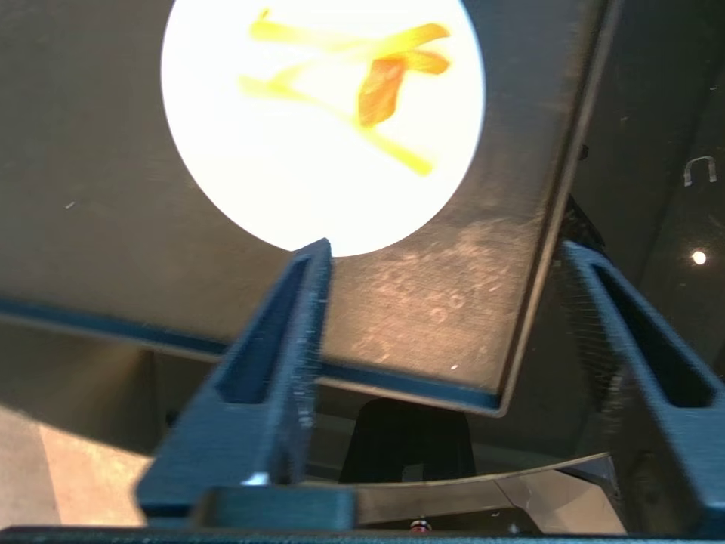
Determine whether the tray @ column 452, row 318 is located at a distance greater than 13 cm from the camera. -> yes
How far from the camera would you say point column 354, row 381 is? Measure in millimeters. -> around 267 mm
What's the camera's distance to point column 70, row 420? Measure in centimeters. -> around 34.7 cm
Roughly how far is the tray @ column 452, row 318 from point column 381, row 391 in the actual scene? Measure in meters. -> around 0.056 m
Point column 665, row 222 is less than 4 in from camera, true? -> no
